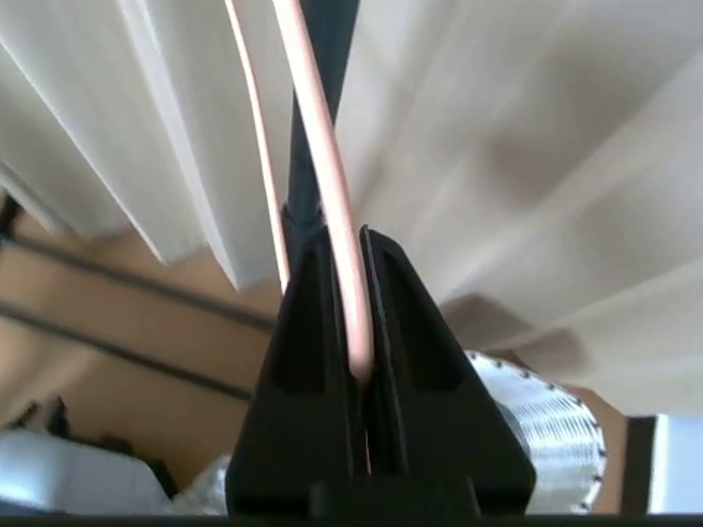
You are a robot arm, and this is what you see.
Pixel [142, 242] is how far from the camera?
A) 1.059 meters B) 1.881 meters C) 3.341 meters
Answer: A
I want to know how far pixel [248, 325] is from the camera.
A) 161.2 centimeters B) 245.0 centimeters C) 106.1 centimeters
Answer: C
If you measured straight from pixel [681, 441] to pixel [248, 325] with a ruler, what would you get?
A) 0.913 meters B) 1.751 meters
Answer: A
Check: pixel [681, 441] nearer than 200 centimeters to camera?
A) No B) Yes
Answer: B
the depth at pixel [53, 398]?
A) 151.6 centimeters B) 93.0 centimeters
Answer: B
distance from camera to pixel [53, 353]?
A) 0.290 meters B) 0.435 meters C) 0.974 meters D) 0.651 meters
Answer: C
